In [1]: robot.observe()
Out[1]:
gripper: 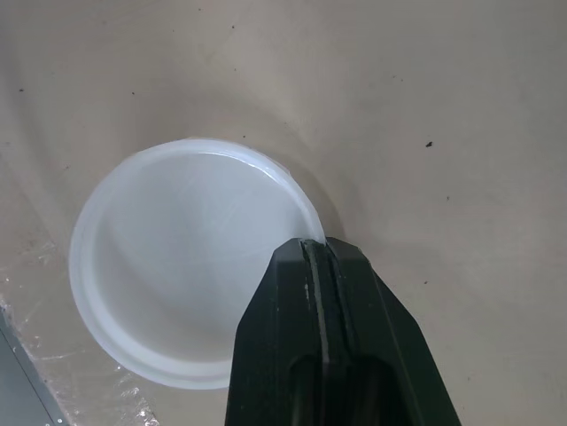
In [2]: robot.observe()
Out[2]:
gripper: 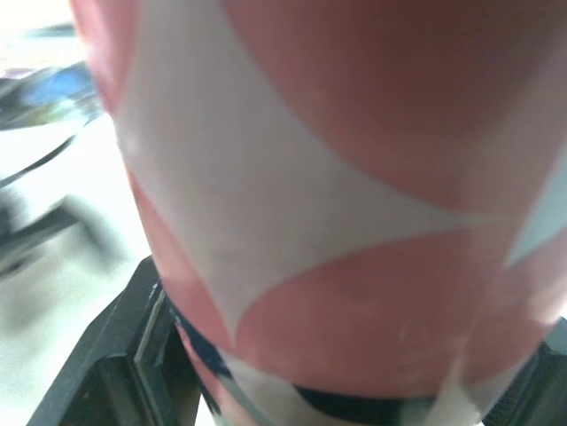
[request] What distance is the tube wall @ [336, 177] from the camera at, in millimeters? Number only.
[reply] 43
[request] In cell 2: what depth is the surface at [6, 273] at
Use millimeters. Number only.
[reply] 219
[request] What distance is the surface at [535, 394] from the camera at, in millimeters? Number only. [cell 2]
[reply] 61
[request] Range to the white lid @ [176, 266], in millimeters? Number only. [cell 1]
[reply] 105
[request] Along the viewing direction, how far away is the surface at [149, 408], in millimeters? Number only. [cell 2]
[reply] 62
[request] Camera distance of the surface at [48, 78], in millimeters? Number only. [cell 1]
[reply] 108
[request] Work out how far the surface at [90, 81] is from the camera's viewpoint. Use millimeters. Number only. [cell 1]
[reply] 106
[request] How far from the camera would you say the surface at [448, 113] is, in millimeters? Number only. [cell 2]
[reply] 39
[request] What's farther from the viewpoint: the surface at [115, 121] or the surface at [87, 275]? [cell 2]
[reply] surface at [87, 275]
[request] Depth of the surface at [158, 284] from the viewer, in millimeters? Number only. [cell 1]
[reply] 104
